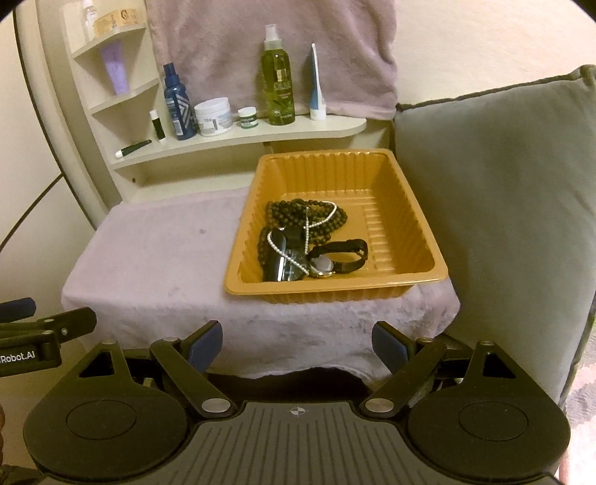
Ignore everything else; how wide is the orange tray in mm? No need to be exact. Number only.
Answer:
210
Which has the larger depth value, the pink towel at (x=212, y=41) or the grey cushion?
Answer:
pink towel
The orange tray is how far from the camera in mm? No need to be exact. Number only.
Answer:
435
